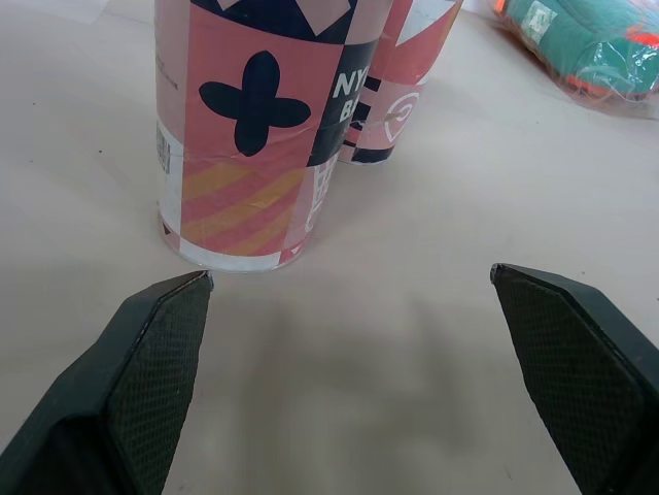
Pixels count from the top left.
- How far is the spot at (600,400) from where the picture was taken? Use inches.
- Close to 2.5 in.
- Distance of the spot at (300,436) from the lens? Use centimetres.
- It's 12.2 cm away.
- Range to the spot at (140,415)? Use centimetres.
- 6.3 cm or so.
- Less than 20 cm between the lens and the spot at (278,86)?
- Yes
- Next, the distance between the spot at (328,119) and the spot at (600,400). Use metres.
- 0.092 m or so.
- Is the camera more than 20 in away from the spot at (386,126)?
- No
